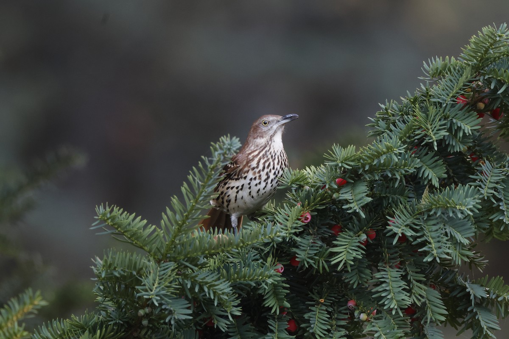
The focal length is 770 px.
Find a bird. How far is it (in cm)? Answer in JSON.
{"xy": [250, 175], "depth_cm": 82.8}
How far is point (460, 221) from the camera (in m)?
0.582
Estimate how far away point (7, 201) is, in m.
0.644
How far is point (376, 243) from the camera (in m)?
0.603
